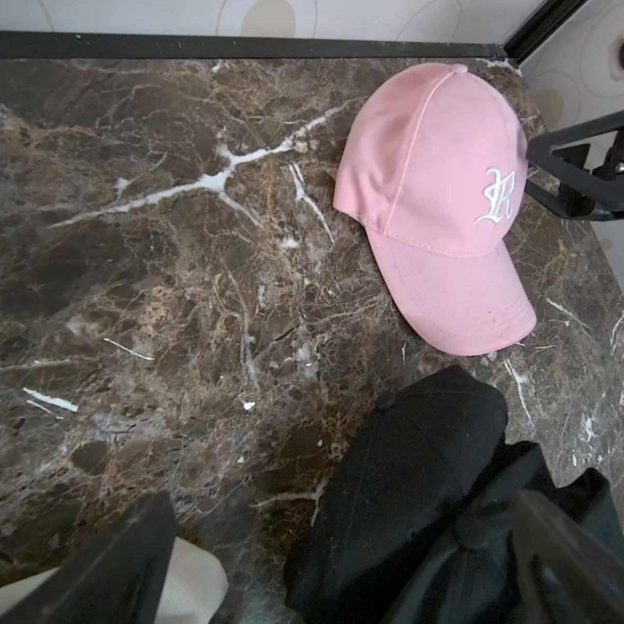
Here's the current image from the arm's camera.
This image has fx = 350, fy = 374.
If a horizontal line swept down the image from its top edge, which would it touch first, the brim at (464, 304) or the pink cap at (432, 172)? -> The pink cap
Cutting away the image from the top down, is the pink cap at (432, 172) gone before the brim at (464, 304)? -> Yes
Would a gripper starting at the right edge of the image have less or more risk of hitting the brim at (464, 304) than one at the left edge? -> More
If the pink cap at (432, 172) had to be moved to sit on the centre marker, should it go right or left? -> Left
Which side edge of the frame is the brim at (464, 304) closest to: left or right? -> Right
